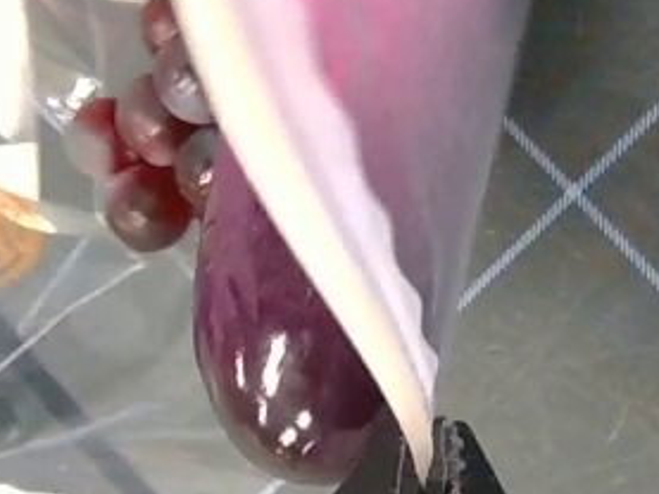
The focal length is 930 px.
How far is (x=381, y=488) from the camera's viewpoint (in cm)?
10.3

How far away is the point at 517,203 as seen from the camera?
0.831 feet

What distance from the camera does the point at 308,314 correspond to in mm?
154

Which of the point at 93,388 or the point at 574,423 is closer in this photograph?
the point at 574,423

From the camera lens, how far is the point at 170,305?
1.032ft

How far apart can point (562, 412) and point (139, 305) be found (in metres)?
0.15

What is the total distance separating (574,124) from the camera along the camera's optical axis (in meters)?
0.24

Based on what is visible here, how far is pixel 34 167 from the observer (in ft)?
1.08

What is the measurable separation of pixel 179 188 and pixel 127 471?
137 millimetres

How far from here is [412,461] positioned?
11.5 centimetres

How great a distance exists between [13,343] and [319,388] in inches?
9.23

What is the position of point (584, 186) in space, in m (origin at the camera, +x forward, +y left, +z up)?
(0.245, -0.068, 0.016)

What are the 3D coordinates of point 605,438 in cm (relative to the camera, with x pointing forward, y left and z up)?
(25.4, -7.8, -5.4)

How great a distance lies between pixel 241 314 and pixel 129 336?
0.579ft

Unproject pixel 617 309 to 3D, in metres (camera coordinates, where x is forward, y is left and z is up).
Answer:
(0.246, -0.078, -0.017)

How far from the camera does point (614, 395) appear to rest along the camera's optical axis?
25.0cm

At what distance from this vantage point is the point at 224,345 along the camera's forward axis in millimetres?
161

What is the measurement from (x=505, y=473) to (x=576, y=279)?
2.52 inches
